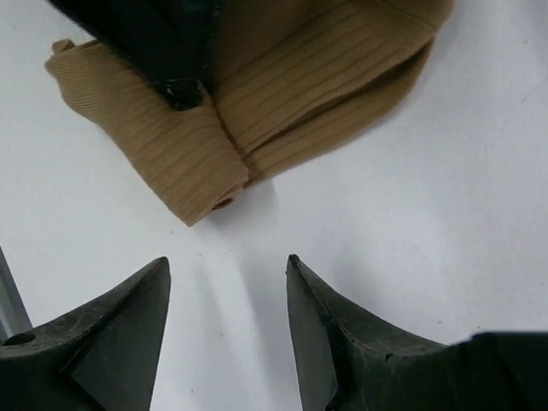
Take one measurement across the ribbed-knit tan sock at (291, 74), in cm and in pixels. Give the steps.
Actual size ≈ 14.4 cm
Opposite edges: (112, 138), (442, 22)
Size in pixels = √((442 - 112)² + (138 - 22)²) = 350 px
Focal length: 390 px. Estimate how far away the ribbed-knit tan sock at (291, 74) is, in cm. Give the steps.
Distance from the camera = focal length × actual size / size in pixels = 390 × 14.4 / 350 = 16.0 cm
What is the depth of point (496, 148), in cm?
16.7
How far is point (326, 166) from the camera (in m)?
0.184
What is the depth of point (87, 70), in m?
0.163
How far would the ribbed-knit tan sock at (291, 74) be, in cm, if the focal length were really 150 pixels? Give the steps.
Distance from the camera = focal length × actual size / size in pixels = 150 × 14.4 / 350 = 6.2 cm
